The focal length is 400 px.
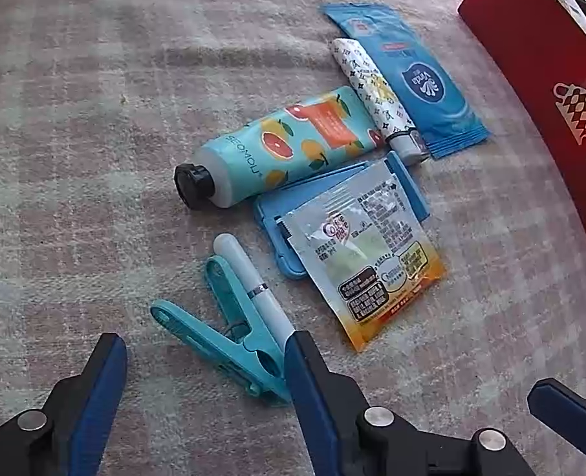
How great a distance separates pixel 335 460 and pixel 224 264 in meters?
0.081

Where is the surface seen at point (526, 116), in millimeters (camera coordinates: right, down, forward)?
(199, -97, 280)

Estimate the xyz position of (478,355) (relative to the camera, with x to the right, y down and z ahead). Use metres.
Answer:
(0.092, 0.055, 0.173)

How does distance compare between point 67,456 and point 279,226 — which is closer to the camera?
point 67,456

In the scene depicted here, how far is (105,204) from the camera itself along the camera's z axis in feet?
0.451

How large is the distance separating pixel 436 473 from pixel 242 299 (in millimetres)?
86

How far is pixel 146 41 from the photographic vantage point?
17.5 centimetres

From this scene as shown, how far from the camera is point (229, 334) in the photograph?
136 mm

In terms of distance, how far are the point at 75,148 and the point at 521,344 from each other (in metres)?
0.238

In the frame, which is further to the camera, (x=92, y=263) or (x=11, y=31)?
(x=11, y=31)

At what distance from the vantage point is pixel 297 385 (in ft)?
0.349

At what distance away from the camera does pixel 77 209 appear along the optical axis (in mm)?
133

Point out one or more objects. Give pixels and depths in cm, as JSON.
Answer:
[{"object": "sachet", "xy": [370, 252], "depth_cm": 16.0}, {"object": "patterned lighter", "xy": [376, 97], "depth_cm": 19.5}, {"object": "blue wipes pack", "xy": [409, 77], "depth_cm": 22.6}, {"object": "white pen", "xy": [253, 291], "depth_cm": 13.7}, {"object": "fruit-print tube", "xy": [279, 149], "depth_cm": 15.5}, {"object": "blue flat case", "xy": [279, 220], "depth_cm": 15.2}]

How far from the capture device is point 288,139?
0.161 m

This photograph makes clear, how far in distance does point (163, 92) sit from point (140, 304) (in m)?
0.097

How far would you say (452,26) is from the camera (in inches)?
11.64

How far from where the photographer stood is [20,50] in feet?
0.489
